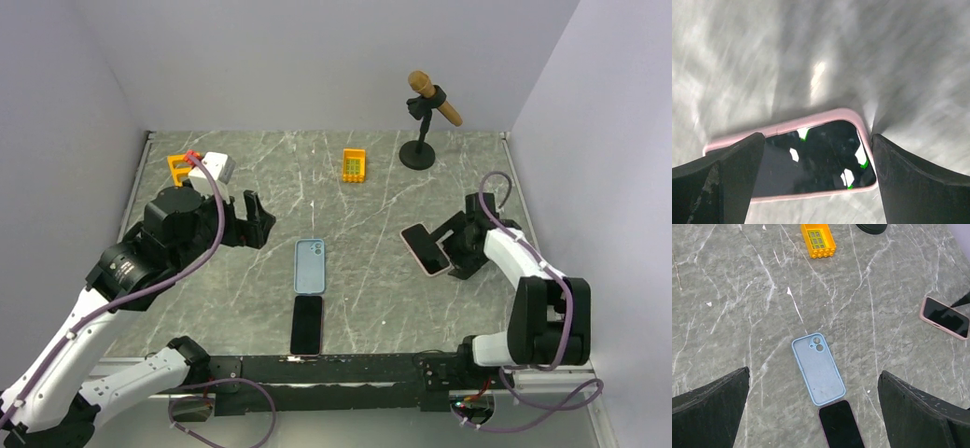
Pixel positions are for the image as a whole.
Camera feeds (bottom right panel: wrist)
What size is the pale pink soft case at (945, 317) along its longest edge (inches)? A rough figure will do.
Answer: The object referred to as the pale pink soft case at (945, 317) is roughly 6in long.
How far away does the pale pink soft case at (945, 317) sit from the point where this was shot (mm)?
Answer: From where the picture was taken, the pale pink soft case at (945, 317) is about 602mm away.
